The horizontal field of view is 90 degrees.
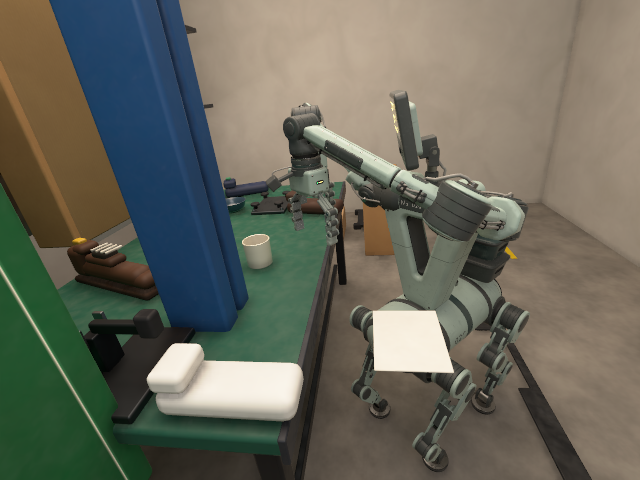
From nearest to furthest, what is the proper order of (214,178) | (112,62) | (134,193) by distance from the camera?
1. (112,62)
2. (134,193)
3. (214,178)

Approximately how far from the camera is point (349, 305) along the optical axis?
2113 millimetres

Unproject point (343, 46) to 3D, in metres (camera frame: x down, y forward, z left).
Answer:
(-1.819, 3.010, -0.221)

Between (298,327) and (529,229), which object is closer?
(298,327)

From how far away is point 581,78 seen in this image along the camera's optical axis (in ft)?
8.798

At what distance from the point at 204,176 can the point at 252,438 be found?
55.8 centimetres

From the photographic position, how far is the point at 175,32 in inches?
25.41

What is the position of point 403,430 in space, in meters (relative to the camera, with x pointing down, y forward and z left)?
(0.784, 1.317, -0.344)

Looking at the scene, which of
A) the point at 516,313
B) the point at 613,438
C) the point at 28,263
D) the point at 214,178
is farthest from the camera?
the point at 613,438

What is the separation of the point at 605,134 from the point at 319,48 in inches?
97.51

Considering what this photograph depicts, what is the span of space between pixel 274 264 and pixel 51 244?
87.8 centimetres

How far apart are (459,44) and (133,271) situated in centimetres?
322.1

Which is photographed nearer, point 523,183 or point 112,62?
point 112,62

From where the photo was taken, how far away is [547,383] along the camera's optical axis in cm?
144.5

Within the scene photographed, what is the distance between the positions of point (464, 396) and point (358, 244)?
195.4cm

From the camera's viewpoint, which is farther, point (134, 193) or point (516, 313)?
point (516, 313)

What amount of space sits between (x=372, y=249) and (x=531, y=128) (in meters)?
2.027

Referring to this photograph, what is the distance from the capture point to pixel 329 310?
5.929ft

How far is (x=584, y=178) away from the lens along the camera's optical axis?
8.826 ft

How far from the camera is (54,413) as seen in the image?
0.507 metres

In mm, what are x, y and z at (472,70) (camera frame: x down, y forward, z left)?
(-1565, 2957, -1408)

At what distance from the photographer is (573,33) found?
2746mm

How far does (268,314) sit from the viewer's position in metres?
0.888
